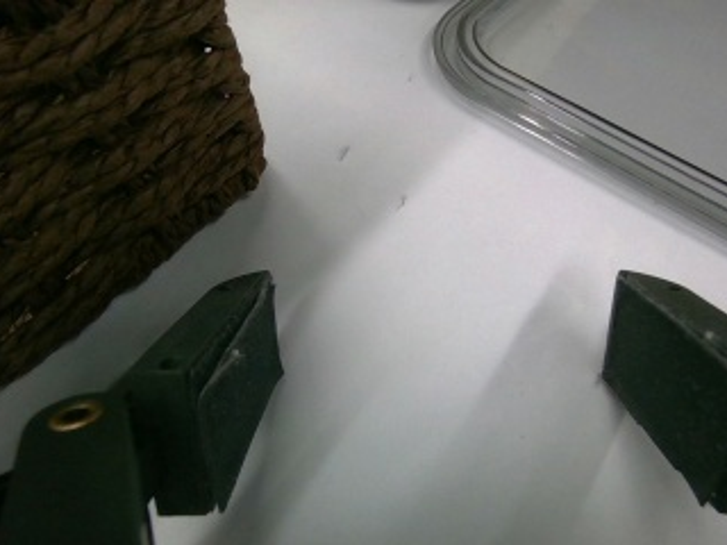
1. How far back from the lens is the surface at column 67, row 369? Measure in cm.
10 cm
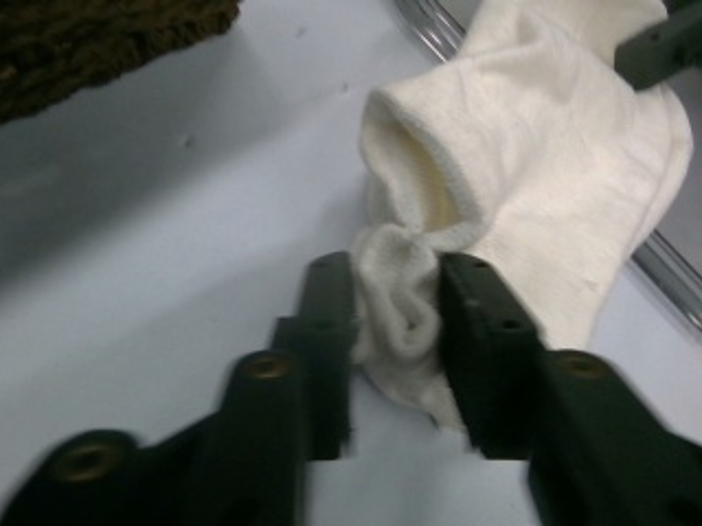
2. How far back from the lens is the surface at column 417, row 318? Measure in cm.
9 cm
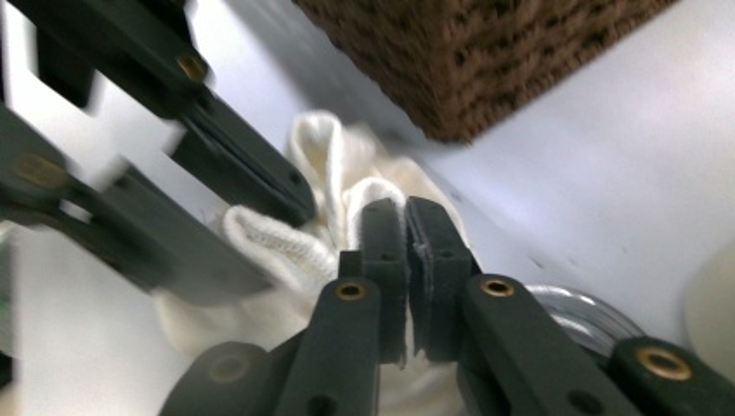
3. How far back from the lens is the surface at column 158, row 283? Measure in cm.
8 cm
